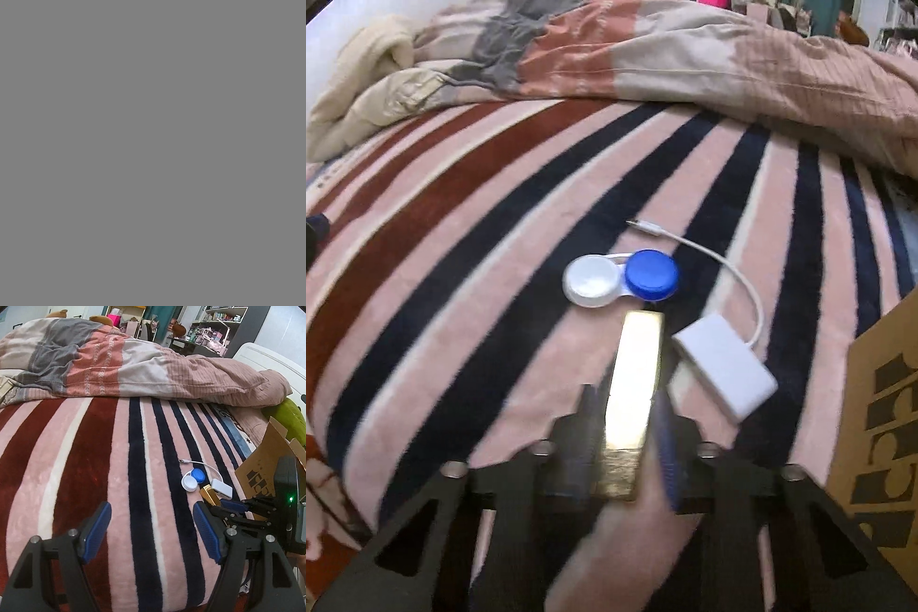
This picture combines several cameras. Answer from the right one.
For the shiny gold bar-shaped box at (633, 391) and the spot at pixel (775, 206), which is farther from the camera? spot at pixel (775, 206)
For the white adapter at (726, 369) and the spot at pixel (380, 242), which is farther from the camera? spot at pixel (380, 242)
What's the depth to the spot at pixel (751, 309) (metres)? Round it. 0.15
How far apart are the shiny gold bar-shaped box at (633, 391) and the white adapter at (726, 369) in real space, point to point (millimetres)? 44
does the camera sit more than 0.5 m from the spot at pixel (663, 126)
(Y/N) N
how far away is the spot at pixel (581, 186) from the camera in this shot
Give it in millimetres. 209
